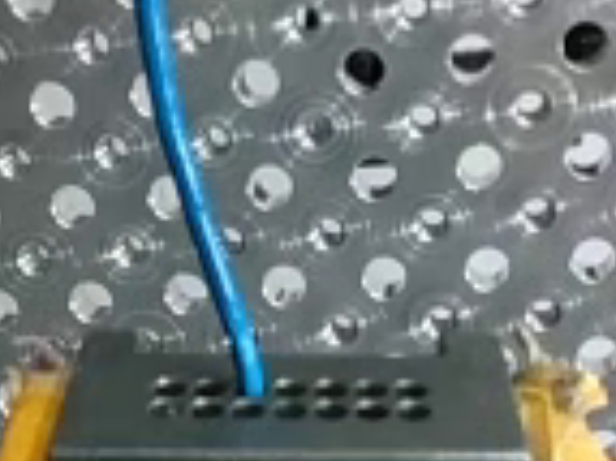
Find out if the grey connector at (x=282, y=424) is farther than 70 millimeters from the camera
Format: JSON
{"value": true}
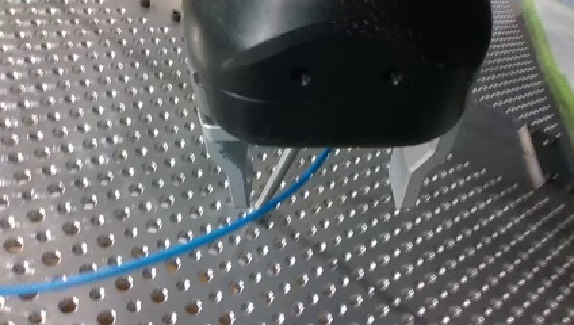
Find out if the thin post at (x=274, y=182) is farther than 400 millimeters from the camera
Format: JSON
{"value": false}
